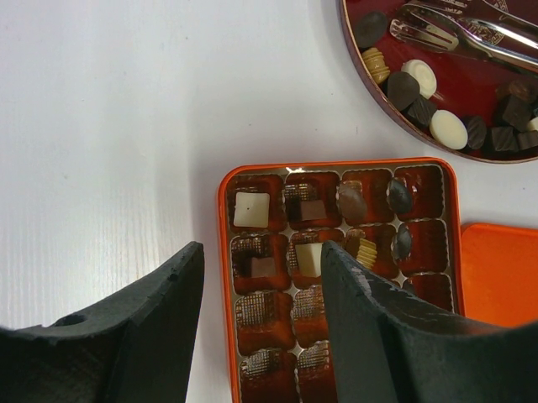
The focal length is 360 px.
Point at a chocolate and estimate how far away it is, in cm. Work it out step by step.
Location: (403, 84)
Endpoints: (389, 77), (413, 101)
Span in the image = sqrt((413 - 389)**2 + (101 - 77)**2) = 34 px
True span ~ 2.9 cm
Depth = focal length * true span / span in the image = 360 * 2.9 / 34 = 30.7 cm
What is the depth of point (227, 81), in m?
0.305
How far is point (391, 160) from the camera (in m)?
0.269
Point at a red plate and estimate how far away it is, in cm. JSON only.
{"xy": [469, 79], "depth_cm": 34.4}
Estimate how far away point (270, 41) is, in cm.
31.3
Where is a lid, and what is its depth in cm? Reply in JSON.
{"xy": [536, 274], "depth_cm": 35.3}
